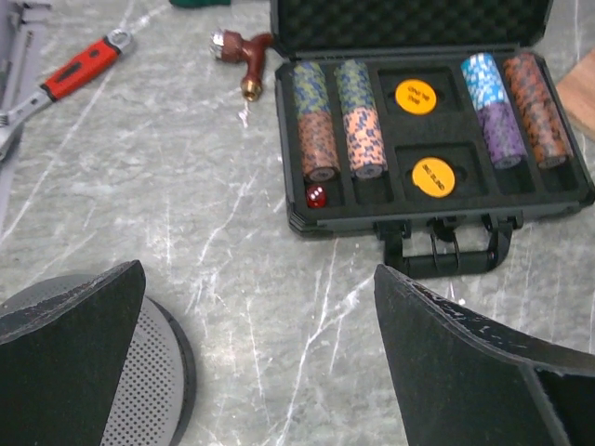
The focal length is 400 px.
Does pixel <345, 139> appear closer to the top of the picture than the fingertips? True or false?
True.
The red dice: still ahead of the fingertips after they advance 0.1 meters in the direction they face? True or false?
True.
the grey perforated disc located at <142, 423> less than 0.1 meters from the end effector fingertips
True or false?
False.
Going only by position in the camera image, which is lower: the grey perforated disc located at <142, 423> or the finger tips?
The grey perforated disc located at <142, 423>.
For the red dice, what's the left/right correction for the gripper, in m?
Right: 0.05 meters.
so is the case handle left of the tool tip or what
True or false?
False.
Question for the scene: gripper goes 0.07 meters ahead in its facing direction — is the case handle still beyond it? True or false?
True.
